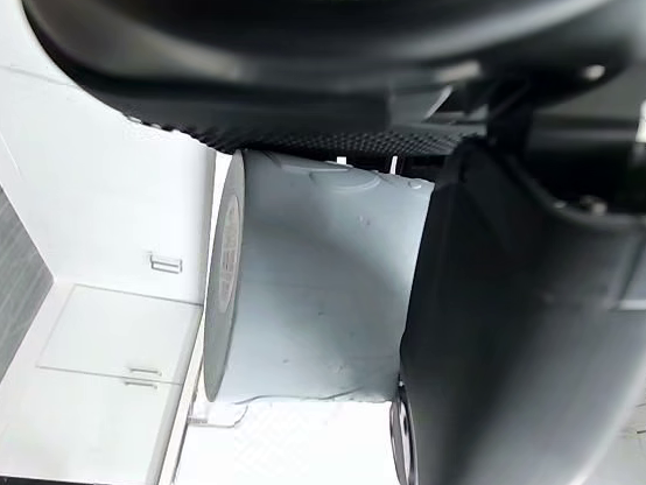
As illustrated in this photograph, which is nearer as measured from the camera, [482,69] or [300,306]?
[482,69]

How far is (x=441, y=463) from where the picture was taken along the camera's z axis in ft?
0.194

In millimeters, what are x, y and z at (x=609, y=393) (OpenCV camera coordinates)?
(37, 20, 45)

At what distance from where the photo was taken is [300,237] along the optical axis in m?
0.074

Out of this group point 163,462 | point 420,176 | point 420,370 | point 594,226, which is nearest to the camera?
point 594,226

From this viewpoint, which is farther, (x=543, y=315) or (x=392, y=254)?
(x=392, y=254)

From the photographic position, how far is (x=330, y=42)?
0.149ft

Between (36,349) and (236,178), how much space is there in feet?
6.511

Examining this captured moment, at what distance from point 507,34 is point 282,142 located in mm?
44

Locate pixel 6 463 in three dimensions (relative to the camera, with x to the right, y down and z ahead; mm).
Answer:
(-1219, 850, 1298)

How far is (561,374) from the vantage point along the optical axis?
45 mm

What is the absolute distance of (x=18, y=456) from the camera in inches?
52.06

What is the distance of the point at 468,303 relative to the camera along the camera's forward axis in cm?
5.2

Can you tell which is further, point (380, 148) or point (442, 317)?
point (380, 148)

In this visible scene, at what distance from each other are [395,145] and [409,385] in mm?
50

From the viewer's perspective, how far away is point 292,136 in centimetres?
6.8

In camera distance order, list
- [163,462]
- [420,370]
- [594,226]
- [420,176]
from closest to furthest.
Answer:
[594,226]
[420,370]
[420,176]
[163,462]

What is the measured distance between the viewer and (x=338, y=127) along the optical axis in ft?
0.198

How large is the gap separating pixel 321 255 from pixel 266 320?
0.69 inches

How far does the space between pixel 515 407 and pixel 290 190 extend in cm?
5.6

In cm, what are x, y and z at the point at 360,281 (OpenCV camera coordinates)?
(0.8, 0.9, 7.6)

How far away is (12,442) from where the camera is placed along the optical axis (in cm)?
134.0

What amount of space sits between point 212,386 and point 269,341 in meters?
0.022
